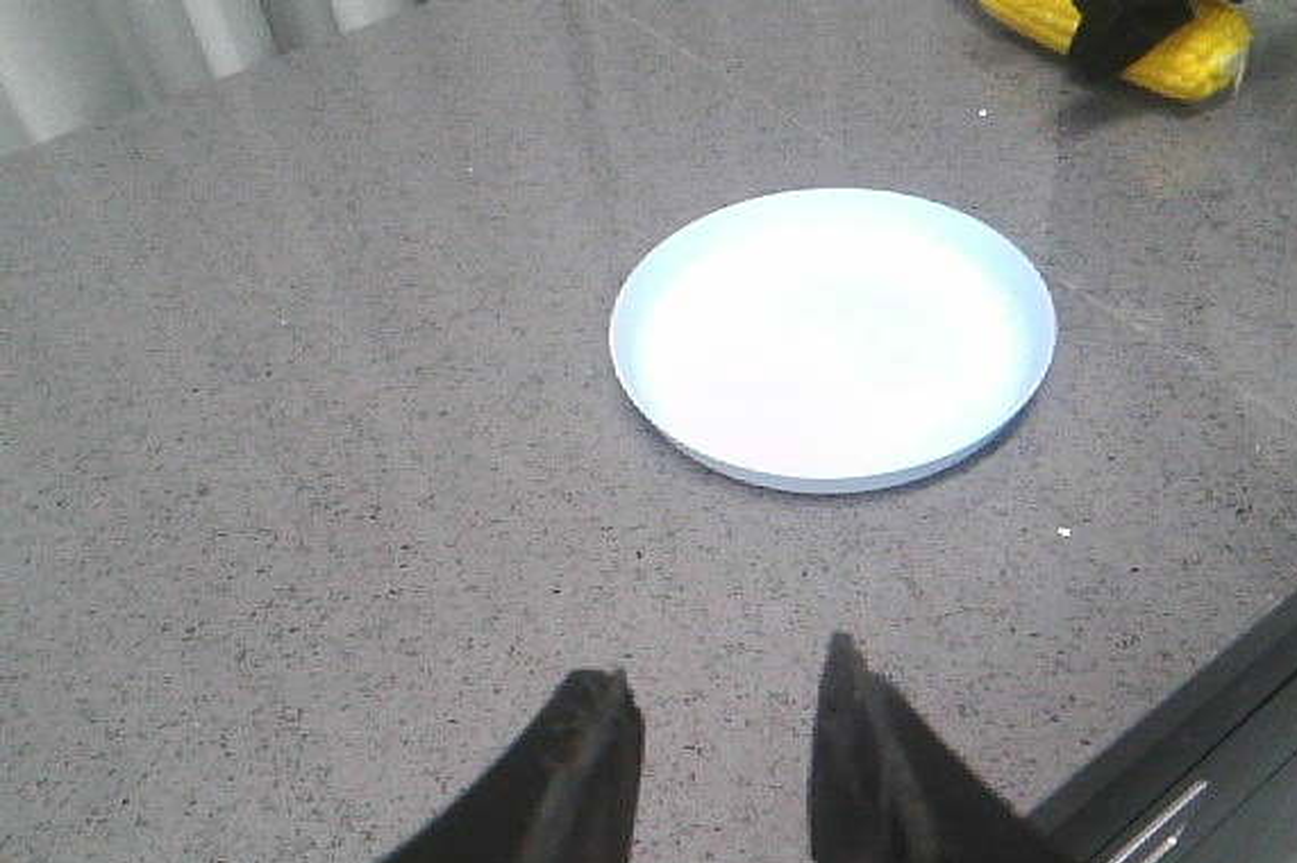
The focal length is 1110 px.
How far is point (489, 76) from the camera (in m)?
0.658
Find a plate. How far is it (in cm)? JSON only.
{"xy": [814, 339], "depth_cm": 47.8}
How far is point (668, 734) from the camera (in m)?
0.360
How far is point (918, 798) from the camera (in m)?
0.091
